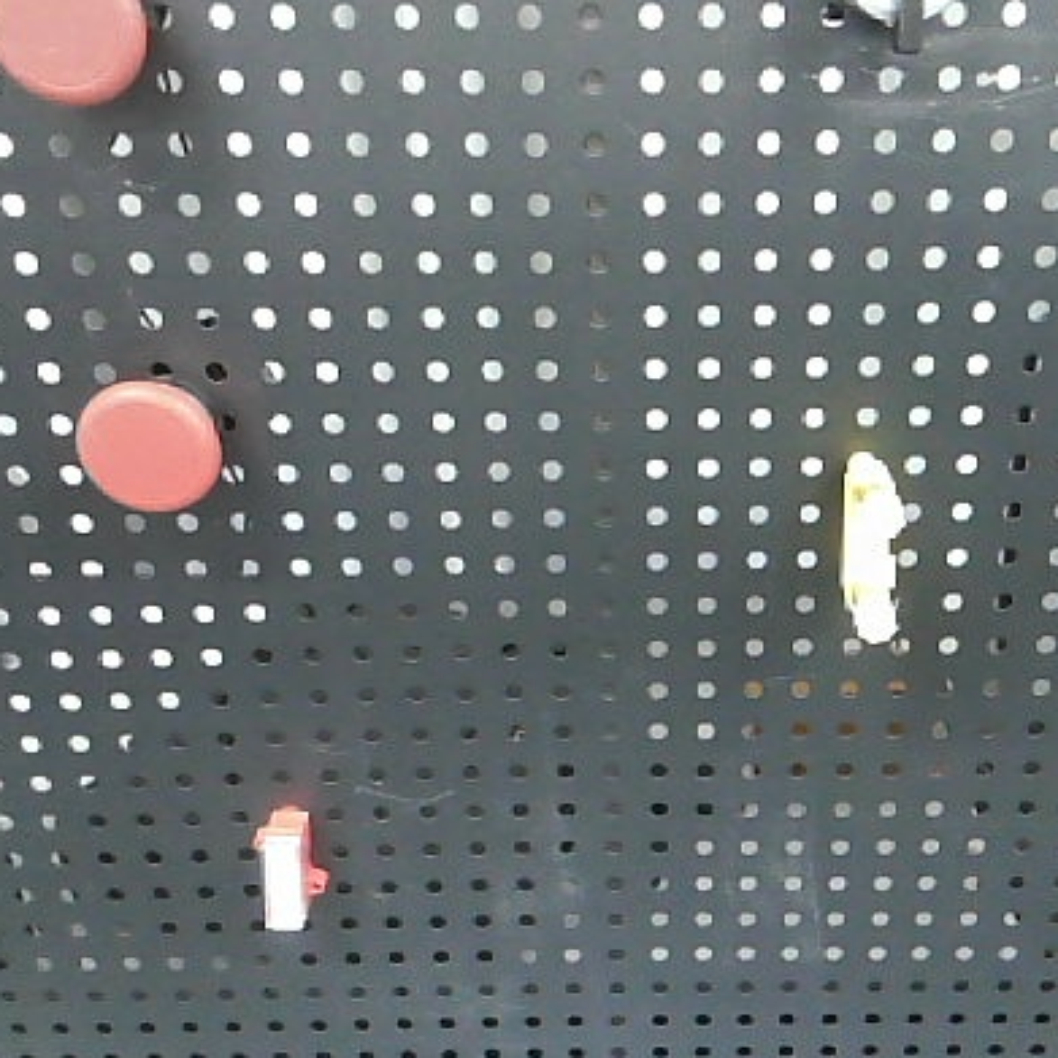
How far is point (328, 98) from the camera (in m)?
0.36
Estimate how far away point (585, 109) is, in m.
0.36
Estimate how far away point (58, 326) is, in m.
0.38
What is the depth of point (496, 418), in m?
0.39
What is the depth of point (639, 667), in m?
0.44
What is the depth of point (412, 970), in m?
0.49
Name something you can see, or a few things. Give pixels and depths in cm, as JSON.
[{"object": "black perforated pegboard", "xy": [431, 572], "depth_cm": 41.6}]
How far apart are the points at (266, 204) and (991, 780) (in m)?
0.29
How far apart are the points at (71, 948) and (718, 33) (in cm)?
38.2
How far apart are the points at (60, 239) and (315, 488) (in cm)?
9.6
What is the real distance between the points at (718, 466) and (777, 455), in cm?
1.8
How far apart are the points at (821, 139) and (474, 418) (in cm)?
12.6
